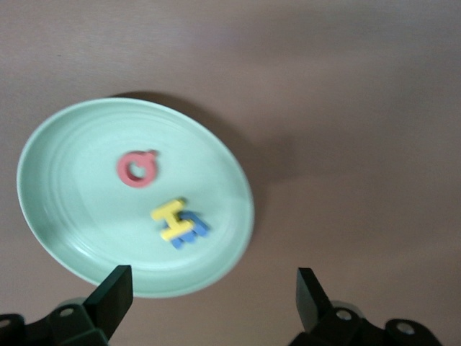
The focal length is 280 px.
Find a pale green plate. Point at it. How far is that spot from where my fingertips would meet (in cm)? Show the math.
Where the fingertips would meet: pixel (215, 281), depth ~ 16.4 cm
Pale green plate: pixel (73, 215), depth ~ 26.6 cm
Ahead = object depth - fingertip depth = 26.6 - 16.4 = 10.2 cm
Right of the fingertips ~ -14.3 cm
Down from the fingertips ~ -2.4 cm
Total distance = sqrt(ahead**2 + right**2 + down**2) = sqrt(10.2**2 + (-14.3)**2 + (-2.4)**2) = 17.7 cm
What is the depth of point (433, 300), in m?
0.318
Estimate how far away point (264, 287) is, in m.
0.313
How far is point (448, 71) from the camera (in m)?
0.211
